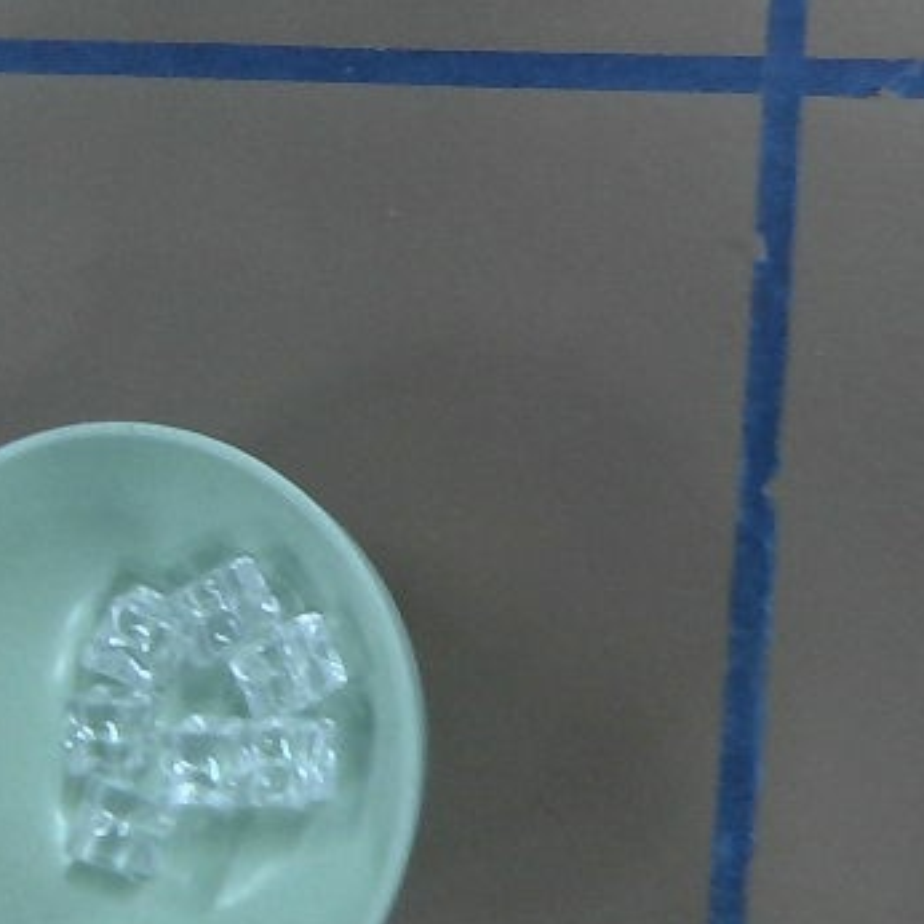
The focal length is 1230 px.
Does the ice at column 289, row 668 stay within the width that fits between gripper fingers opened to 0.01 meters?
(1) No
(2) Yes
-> (1) No
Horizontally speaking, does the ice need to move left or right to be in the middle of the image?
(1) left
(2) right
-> (2) right
